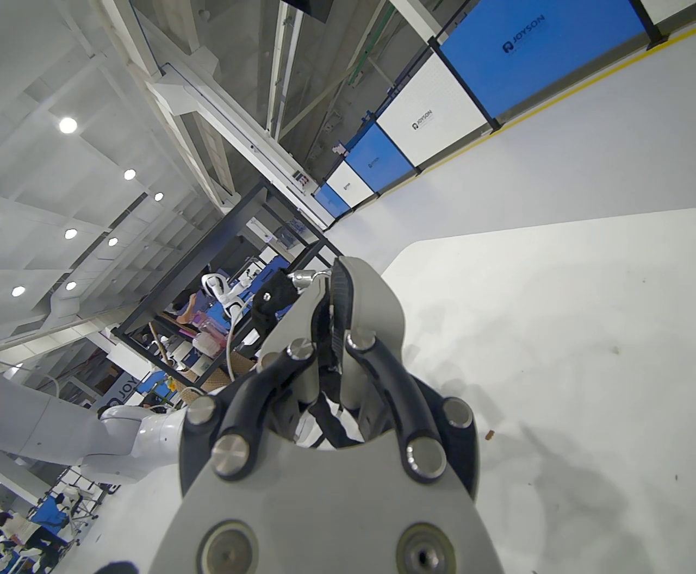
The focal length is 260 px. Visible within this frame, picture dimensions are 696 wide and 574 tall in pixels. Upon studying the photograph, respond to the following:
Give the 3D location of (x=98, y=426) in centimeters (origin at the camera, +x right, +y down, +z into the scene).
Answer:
(-35.8, 22.2, 35.9)

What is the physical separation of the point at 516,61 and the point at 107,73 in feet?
16.067

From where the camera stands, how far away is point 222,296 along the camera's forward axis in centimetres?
309.4

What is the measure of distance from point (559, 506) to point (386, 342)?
0.215 metres

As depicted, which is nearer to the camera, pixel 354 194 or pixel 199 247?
pixel 199 247

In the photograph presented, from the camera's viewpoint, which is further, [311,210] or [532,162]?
[311,210]

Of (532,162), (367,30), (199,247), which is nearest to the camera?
(199,247)

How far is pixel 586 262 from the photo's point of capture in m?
0.291

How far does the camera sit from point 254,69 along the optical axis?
192.99 inches

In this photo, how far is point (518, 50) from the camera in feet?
8.161

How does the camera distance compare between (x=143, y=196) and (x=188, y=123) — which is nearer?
(x=188, y=123)

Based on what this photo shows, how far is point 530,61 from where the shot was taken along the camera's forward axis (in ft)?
8.201

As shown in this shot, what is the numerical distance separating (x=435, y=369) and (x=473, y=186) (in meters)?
2.870

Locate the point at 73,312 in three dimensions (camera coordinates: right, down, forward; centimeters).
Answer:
(-594.9, 77.8, 545.5)

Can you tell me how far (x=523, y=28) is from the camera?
90.52 inches

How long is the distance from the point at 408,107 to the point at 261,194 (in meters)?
3.857

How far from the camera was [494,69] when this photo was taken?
2.794 metres

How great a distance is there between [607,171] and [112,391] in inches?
298.83

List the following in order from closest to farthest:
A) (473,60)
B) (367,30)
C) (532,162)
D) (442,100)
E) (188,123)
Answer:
(532,162) → (473,60) → (442,100) → (367,30) → (188,123)

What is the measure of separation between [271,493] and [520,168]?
9.384ft

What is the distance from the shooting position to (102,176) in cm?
408.8

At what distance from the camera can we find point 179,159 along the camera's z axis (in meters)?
5.493

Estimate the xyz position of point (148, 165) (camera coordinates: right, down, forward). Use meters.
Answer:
(-3.706, -2.176, 4.851)
